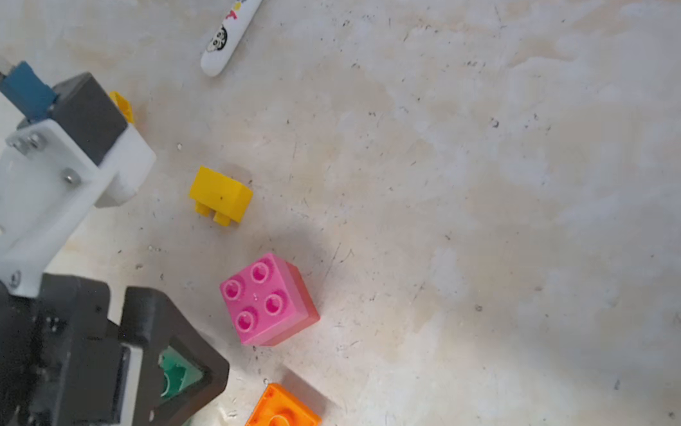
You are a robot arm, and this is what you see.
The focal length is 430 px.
**Which one is deeper in the image, the spot at (674, 324) or the spot at (152, 336)? Answer in a sentence.**
That would be the spot at (674, 324).

**Tell me the distance from the camera to the spot at (408, 345). Answer in a sentence.**
I'd say 21.3 cm.

**From the camera, how far is the spot at (433, 359)? Tell me briefly.**
Maybe 20.9 cm.

**For the log: distance between the spot at (76, 219) and the spot at (125, 345)? Tell me briefly.**
Straight line: 5.2 cm.

**What's the depth of the spot at (76, 219) in this frame? Answer in a sentence.**
It's 16.1 cm away.

**What distance is the spot at (125, 345) from the camera at? Tell me briefly.**
Around 14.8 cm.

**For the log: distance between the spot at (408, 345) and the spot at (152, 336)? Tell me briefly.**
Looks like 12.2 cm.

